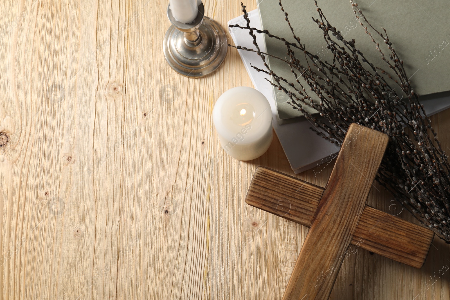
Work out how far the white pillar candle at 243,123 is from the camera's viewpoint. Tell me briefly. Estimated at 45.7 centimetres.
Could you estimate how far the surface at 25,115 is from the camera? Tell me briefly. That's 54.8 centimetres.
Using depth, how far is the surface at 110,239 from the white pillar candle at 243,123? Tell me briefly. Approximately 22.8 centimetres.
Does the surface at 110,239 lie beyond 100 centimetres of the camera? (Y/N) N
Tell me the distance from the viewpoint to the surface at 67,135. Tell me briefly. That's 54.1 centimetres.
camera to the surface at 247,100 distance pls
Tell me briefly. The camera is 46.1 centimetres from the surface at 247,100.
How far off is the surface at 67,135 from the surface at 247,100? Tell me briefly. I'd say 25.1 centimetres.
